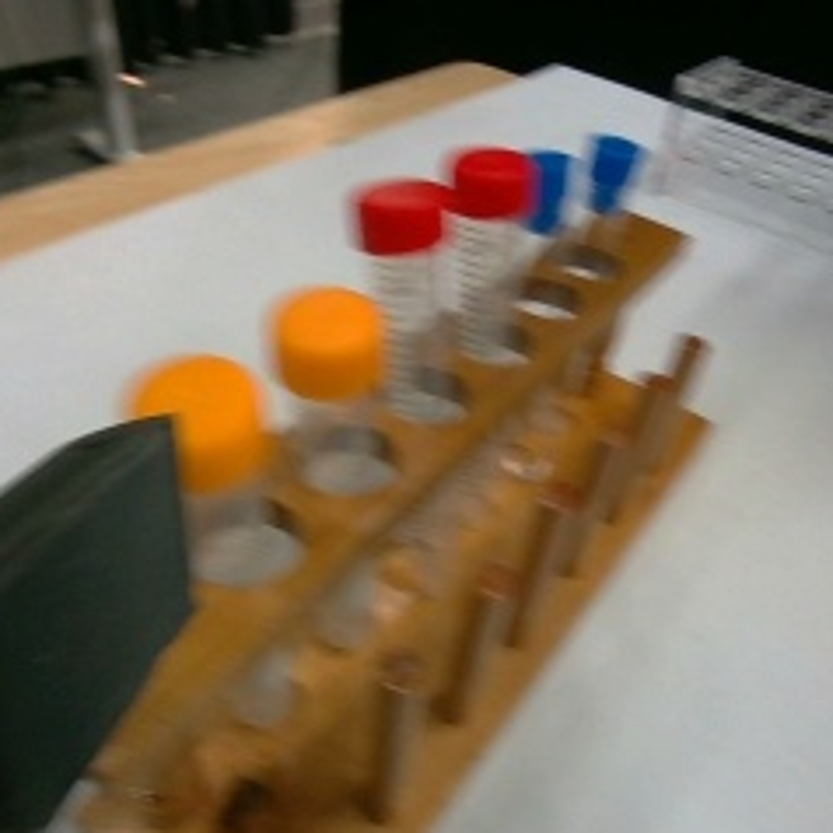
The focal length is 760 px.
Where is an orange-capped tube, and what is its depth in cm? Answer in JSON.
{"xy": [327, 323], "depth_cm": 14.8}
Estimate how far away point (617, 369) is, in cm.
35.0
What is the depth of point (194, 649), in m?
0.129
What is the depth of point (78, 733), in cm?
6.8
